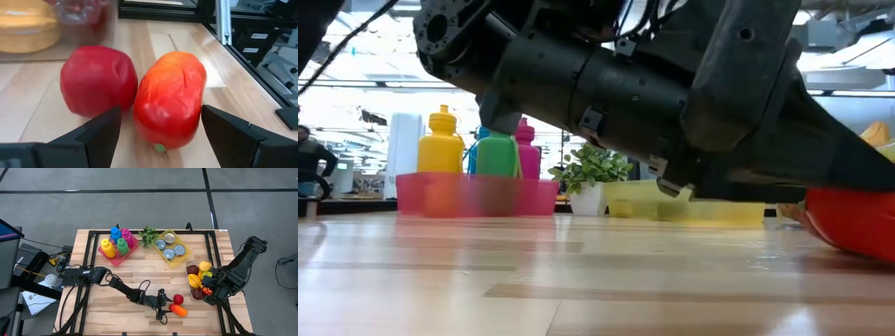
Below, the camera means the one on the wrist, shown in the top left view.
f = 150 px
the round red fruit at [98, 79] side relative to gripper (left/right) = left
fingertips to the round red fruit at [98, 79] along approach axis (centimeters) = 1.1
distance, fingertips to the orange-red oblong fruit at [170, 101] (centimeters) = 1.1
